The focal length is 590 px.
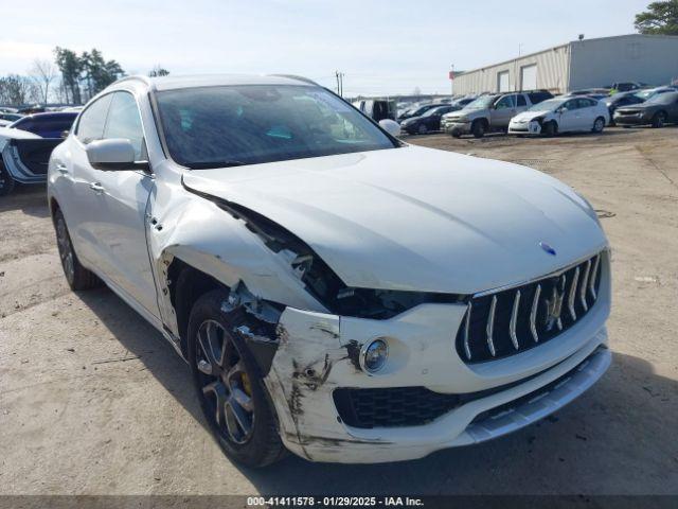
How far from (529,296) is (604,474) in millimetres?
935

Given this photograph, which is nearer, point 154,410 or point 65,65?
point 154,410

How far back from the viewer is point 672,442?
2.81 meters

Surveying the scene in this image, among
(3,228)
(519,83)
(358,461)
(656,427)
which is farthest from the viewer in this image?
(519,83)

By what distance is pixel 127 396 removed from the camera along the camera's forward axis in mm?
3502

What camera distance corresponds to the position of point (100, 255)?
4.08m

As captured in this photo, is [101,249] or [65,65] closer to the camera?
[101,249]

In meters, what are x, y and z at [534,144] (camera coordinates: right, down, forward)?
(6.30, -3.53, 19.00)

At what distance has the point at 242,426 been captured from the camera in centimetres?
264

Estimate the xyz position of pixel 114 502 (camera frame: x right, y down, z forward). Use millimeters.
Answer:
(-987, 1090, 2598)

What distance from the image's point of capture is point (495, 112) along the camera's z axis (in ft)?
80.2

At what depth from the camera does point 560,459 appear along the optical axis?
2725mm

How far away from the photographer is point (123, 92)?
4070 millimetres

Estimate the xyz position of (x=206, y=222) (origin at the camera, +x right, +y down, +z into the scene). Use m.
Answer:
(-0.58, -0.14, 2.59)

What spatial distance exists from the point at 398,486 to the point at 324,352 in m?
0.90

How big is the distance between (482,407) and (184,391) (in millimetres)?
1948

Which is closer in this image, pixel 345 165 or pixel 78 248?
pixel 345 165

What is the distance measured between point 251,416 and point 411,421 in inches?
30.0

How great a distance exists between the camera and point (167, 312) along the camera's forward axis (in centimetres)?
309

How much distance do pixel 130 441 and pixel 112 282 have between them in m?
1.39

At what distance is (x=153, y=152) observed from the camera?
128 inches

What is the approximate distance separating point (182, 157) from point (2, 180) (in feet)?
33.2

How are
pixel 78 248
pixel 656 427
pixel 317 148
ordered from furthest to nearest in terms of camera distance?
pixel 78 248, pixel 317 148, pixel 656 427
